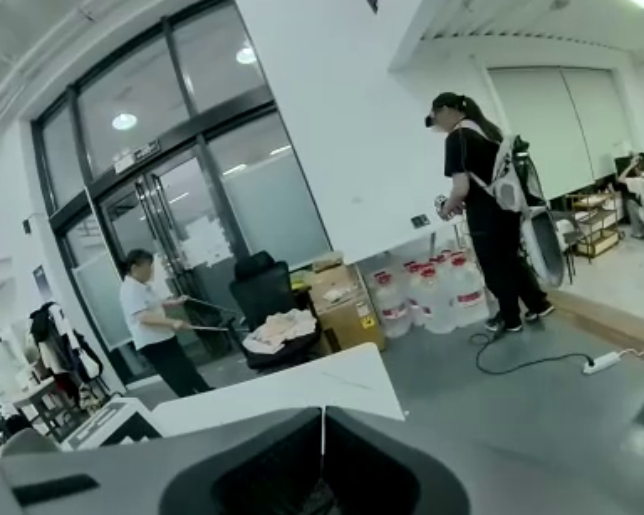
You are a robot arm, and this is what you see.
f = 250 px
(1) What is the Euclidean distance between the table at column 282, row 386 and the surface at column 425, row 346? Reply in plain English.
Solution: I'd say 1.52 m.
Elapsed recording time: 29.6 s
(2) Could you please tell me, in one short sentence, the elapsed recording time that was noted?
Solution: The elapsed recording time is 29.6 s.
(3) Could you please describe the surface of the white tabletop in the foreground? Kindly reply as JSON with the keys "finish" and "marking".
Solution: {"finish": "smooth", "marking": "faint thin lines"}
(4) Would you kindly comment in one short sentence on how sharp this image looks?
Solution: The image looks rather soft, with fine details blurred.
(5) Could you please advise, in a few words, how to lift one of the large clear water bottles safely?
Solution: Use both hands and bend your knees.
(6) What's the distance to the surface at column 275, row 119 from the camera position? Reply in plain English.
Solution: It's about 2.62 m away.
